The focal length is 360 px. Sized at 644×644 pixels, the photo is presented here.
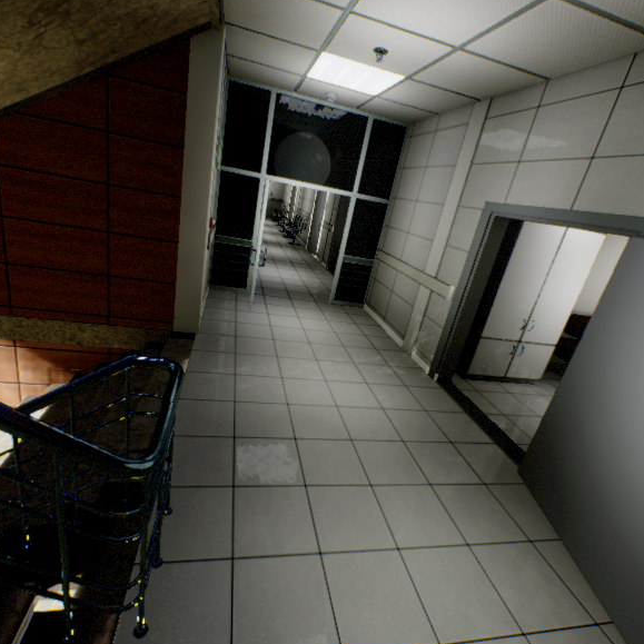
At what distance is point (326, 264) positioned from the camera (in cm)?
1017

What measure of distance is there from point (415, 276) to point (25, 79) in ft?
15.3

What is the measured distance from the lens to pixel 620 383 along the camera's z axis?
2.29 metres

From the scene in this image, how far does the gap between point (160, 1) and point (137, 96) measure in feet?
3.66

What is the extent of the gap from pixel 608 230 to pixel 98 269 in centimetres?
485

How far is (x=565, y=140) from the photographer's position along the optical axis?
3136 millimetres

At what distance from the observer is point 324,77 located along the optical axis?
447 cm

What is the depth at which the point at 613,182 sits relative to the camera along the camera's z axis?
8.88 feet

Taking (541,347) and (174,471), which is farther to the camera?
(541,347)

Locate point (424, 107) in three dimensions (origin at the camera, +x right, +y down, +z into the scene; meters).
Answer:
(1.39, -2.94, 4.91)

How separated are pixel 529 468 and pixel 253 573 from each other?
2.34 meters

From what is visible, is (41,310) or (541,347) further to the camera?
(541,347)

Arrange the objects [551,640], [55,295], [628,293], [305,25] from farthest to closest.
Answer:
[55,295] → [305,25] → [628,293] → [551,640]

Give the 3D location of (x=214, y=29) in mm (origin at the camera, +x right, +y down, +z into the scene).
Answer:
(-1043, -2818, 3411)

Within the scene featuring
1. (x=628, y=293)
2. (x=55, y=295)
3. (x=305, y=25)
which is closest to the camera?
(x=628, y=293)

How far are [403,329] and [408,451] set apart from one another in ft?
8.62

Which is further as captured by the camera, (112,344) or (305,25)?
(112,344)

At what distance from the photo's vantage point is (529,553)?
7.80 ft

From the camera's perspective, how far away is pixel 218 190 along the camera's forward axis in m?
5.74

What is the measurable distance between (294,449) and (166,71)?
12.4 ft

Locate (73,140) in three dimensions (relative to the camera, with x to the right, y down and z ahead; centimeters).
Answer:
(-249, -182, 351)

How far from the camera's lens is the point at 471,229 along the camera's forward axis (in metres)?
4.22

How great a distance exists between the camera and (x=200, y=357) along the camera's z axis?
12.9 ft
